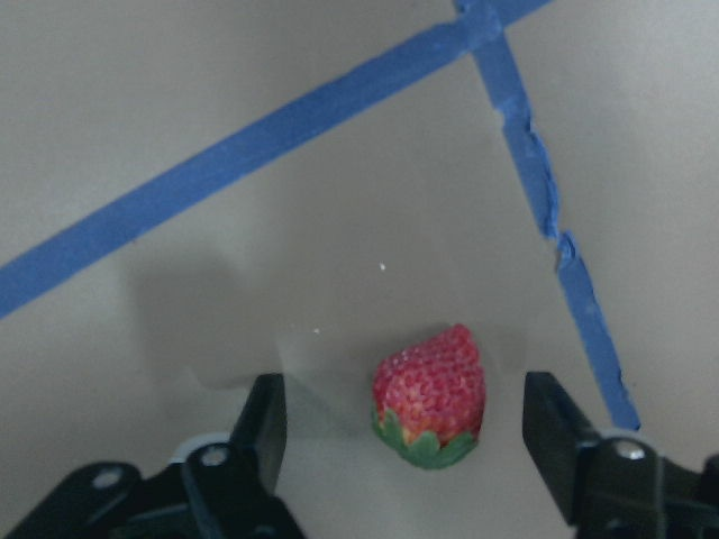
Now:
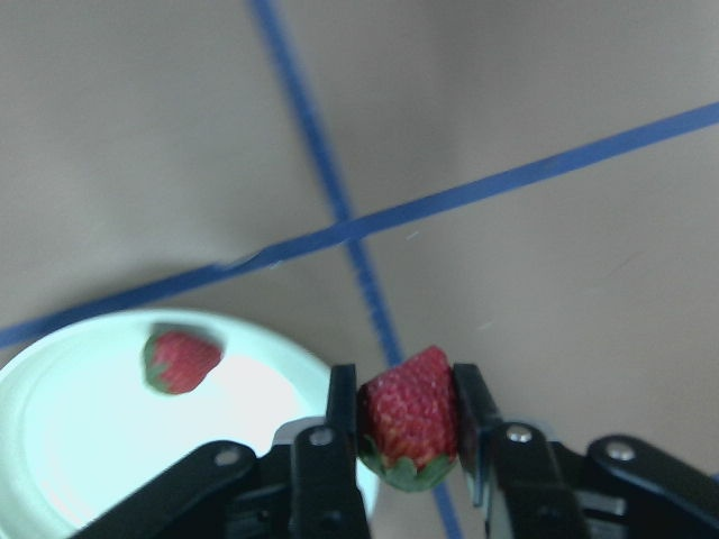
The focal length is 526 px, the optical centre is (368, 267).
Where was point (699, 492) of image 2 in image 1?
on the gripper
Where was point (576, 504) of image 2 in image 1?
on the gripper
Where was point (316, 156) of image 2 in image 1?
out of view
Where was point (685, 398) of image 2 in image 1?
out of view
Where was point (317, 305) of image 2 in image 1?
out of view
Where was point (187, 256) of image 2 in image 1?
out of view
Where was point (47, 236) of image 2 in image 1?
out of view
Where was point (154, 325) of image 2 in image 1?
out of view
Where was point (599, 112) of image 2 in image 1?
[22, 185]
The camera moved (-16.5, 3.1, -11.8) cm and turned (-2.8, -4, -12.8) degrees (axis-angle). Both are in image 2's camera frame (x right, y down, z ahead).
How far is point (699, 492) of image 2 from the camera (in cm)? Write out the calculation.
In image 1: it moves with the camera, so can't triangulate
Depth by eye: about 9.2 cm
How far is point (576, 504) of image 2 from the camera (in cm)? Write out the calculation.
In image 1: it moves with the camera, so can't triangulate
Depth by eye: about 8.3 cm
